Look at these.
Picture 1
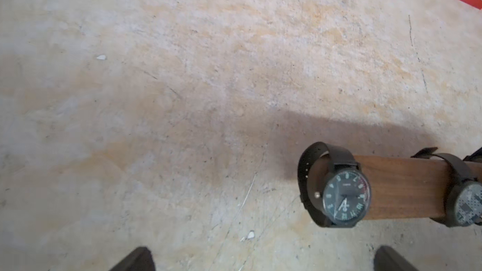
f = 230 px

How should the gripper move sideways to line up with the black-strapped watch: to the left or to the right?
right
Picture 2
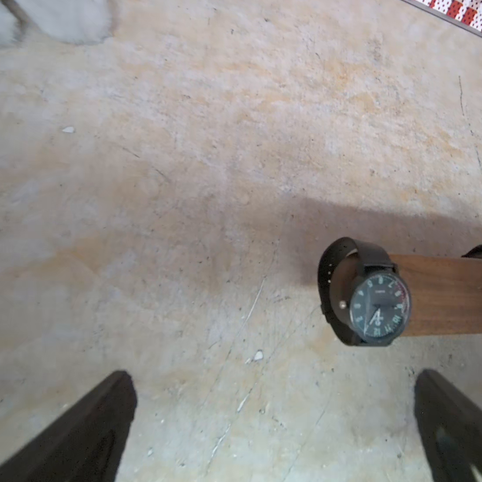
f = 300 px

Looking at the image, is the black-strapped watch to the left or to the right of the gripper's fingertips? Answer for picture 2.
right
